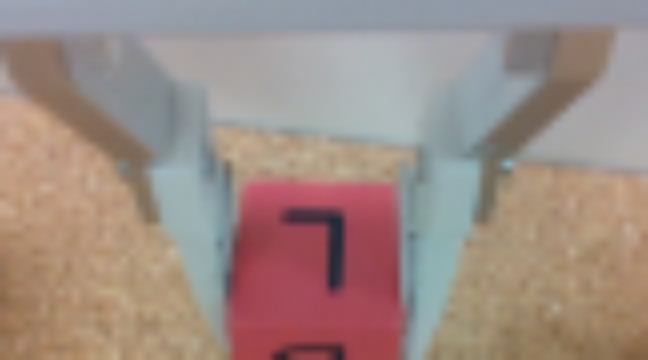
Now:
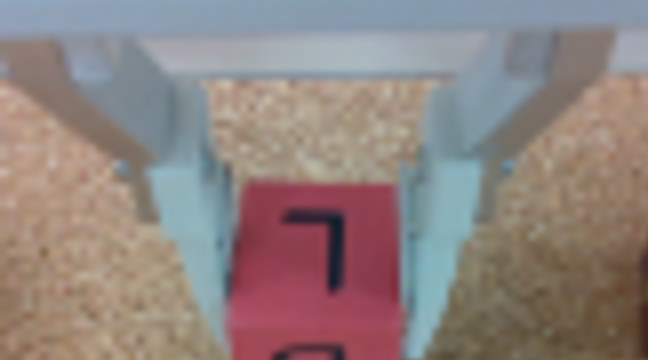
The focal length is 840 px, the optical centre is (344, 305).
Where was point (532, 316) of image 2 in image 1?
out of view
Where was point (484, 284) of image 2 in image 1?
[493, 352]
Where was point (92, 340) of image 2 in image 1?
[100, 353]
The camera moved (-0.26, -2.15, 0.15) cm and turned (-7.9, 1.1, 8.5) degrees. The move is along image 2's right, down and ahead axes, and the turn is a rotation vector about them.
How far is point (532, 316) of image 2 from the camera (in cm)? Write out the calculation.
In image 1: out of view, so can't triangulate
Depth: about 25.7 cm
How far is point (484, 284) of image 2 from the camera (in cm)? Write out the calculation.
In image 1: (493, 352)
Lens distortion: small
With the camera's turn undone = (493, 352) rotated by (7.9, -1.1, -8.5) degrees = (474, 215)
Parallax in y = 215 - 284 = -69 px
Pixels from centre = 215 - 305 = -90 px
Depth = (focal length * move down - pixels from centre * move ahead) / parallax = (840 * (-2.15) - (-90) * 0.15) / (-69) = (-1806 - (-13.5)) / (-69) = -1792.5 / (-69) = 26.0 cm
